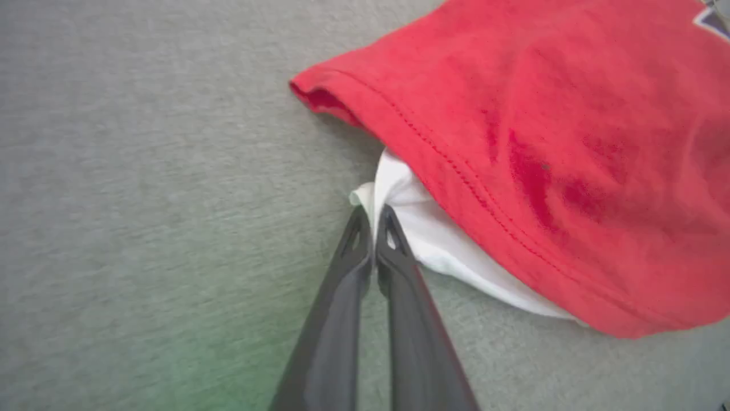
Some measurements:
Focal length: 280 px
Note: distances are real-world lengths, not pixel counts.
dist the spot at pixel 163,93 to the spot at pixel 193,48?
roughly 2.6 centimetres
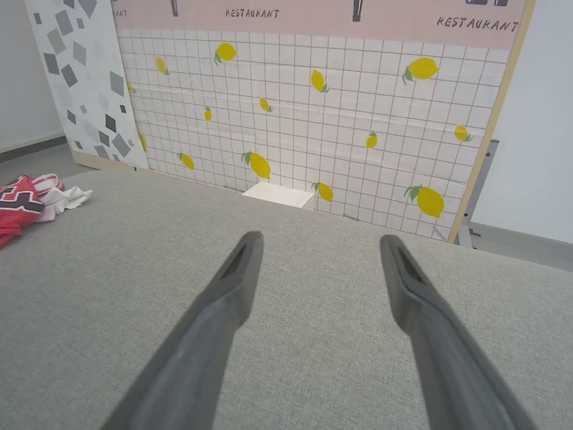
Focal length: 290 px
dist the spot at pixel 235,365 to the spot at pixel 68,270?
roughly 23.3 centimetres
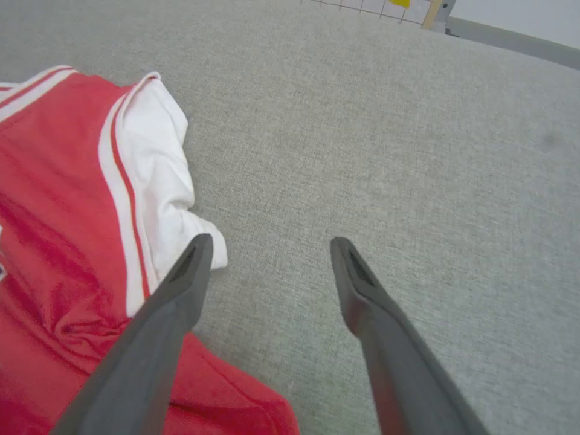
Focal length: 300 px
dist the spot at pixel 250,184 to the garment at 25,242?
roughly 12.4 centimetres
